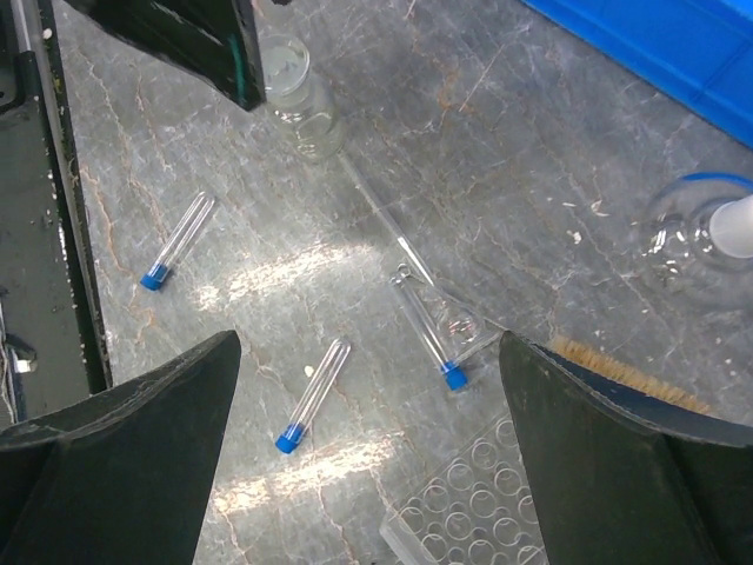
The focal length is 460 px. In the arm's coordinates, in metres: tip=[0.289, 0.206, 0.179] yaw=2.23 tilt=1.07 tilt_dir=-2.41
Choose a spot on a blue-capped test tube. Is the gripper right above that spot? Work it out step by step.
Blue-capped test tube: at (177, 247)
Spot straight below the gripper: (404, 361)
Error right in the picture ≈ -0.172 m
Error up in the picture ≈ 0.088 m
Picture right, in the arm's axes = (cos(yaw), sin(yaw)) = (cos(2.23), sin(2.23)) = (-0.612, 0.790)
Picture up, in the arm's axes = (-sin(yaw), cos(yaw)) = (-0.790, -0.612)
Move = error right × picture right + error up × picture up = -0.172 × (-0.612, 0.790) + 0.088 × (-0.790, -0.612) = (0.036, -0.190) m
Goal = tip + move = (0.289, 0.206) + (0.036, -0.190) = (0.325, 0.016) m
Distance to move = √(0.036² + (-0.190)²) = 0.193 m
Lined up (within 0.02 m)? 0.193 ≥ 0.02, so no
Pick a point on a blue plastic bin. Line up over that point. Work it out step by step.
Blue plastic bin: at (688, 46)
Spot straight below the gripper: (404, 361)
Error right in the picture ≈ 0.177 m
Error up in the picture ≈ 0.181 m
Picture right, in the arm's axes = (cos(yaw), sin(yaw)) = (cos(2.23), sin(2.23)) = (-0.612, 0.790)
Picture up, in the arm's axes = (-sin(yaw), cos(yaw)) = (-0.790, -0.612)
Move = error right × picture right + error up × picture up = 0.177 × (-0.612, 0.790) + 0.181 × (-0.790, -0.612) = (-0.251, 0.029) m
Goal = tip + move = (0.289, 0.206) + (-0.251, 0.029) = (0.038, 0.235) m
Distance to move = √((-0.251)² + 0.029²) = 0.253 m
Lined up already (within 0.02 m)? 0.253 ≥ 0.02, so no
